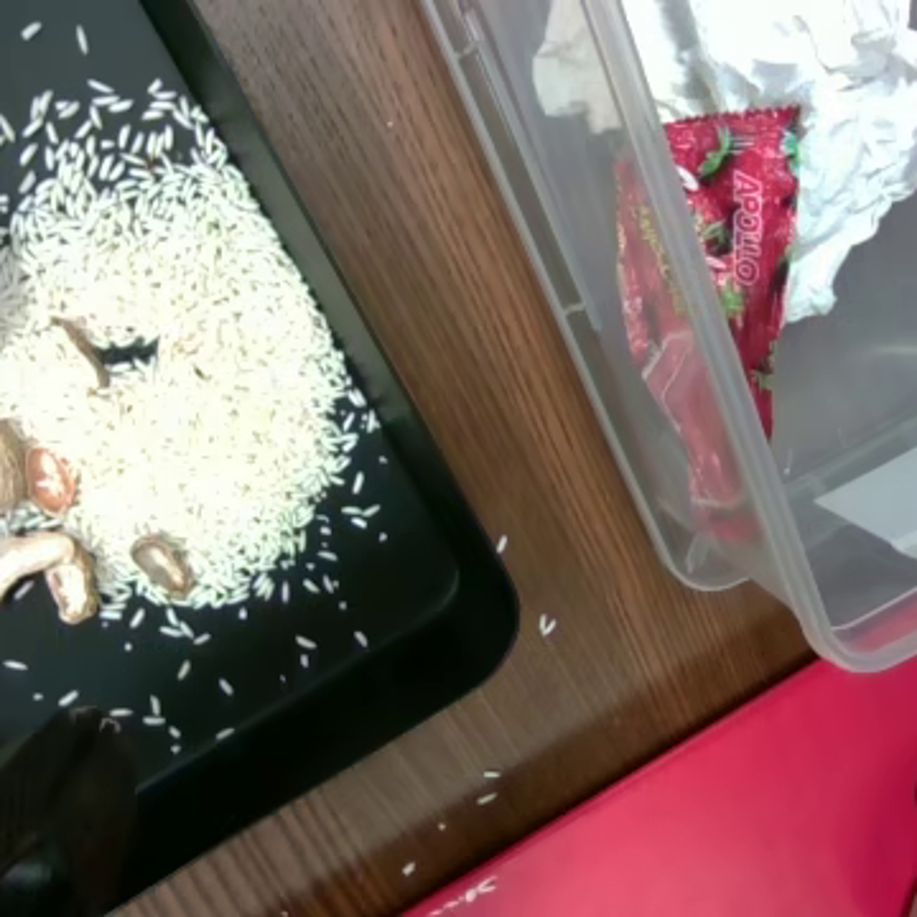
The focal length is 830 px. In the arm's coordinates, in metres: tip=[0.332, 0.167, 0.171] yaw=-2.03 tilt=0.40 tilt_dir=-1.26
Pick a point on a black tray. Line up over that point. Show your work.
Black tray: at (317, 709)
Where the gripper would land: (362, 468)
Offset right in the image ~ -0.017 m
Offset up in the image ~ -0.081 m
Image right, in the arm's axes = (cos(yaw), sin(yaw)) = (cos(-2.03), sin(-2.03)) = (-0.443, -0.896)
Image up, in the arm's axes = (-sin(yaw), cos(yaw)) = (0.896, -0.443)
Move = offset right * image right + offset up * image up = -0.017 * (-0.443, -0.896) + (-0.081) * (0.896, -0.443) = (-0.065, 0.051) m
Goal = tip + move = (0.332, 0.167) + (-0.065, 0.051) = (0.267, 0.218) m
Distance to move = sqrt((-0.065)**2 + 0.051**2) = 0.083 m
Lined up already (within 0.02 m)? 0.083 >= 0.02, so no
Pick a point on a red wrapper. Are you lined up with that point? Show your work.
Red wrapper: at (732, 149)
Where the gripper would land: (362, 468)
Offset right in the image ~ 0.111 m
Offset up in the image ~ 0.100 m
Image right, in the arm's axes = (cos(yaw), sin(yaw)) = (cos(-2.03), sin(-2.03)) = (-0.443, -0.896)
Image up, in the arm's axes = (-sin(yaw), cos(yaw)) = (0.896, -0.443)
Move = offset right * image right + offset up * image up = 0.111 * (-0.443, -0.896) + 0.100 * (0.896, -0.443) = (0.040, -0.144) m
Goal = tip + move = (0.332, 0.167) + (0.040, -0.144) = (0.372, 0.023) m
Distance to move = sqrt(0.040**2 + (-0.144)**2) = 0.149 m
Lined up (within 0.02 m)? 0.149 >= 0.02, so no
